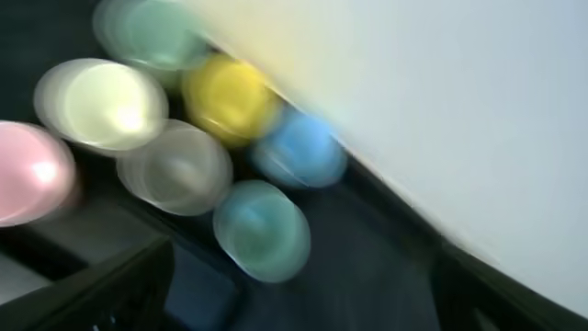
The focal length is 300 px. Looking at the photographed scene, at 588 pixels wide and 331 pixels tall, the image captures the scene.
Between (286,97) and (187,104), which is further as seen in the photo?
(286,97)

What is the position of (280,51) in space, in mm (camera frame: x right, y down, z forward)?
(-7, -113, 294)

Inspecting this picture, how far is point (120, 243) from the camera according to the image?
0.972 feet

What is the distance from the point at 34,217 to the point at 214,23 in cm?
23.7

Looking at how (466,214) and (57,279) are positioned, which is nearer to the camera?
(57,279)

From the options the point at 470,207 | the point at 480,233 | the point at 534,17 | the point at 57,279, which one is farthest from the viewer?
the point at 480,233

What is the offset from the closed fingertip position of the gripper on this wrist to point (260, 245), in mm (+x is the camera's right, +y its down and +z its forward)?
(-25, 35, 171)

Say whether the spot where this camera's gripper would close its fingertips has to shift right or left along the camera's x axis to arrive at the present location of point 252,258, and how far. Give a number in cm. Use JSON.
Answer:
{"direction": "left", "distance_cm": 3.1}

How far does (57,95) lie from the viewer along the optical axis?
0.237 meters

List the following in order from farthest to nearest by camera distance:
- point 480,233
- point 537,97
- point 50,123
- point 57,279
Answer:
point 480,233 → point 57,279 → point 50,123 → point 537,97

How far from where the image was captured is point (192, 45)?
0.291 m

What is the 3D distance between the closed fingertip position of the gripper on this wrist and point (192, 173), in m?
0.188

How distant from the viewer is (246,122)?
29.4 centimetres

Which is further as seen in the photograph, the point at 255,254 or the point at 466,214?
the point at 466,214

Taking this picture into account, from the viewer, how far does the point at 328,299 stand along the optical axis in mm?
366

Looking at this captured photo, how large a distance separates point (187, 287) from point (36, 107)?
24.0 centimetres

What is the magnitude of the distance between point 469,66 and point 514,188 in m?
0.142

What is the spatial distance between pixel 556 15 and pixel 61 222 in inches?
16.21

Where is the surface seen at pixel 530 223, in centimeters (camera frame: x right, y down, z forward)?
(25.2, 6.0, 30.5)

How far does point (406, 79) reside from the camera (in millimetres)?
247

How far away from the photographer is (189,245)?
1.049ft

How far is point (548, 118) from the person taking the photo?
21.4cm

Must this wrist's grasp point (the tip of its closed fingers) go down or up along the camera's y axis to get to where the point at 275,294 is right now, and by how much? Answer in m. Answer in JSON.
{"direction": "down", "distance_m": 0.112}

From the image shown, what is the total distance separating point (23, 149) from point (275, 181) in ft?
0.694

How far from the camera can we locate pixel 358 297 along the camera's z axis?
0.383 m

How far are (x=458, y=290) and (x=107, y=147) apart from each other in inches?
10.09

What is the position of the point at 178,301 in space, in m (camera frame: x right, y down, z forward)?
(-0.111, 0.137, 0.301)
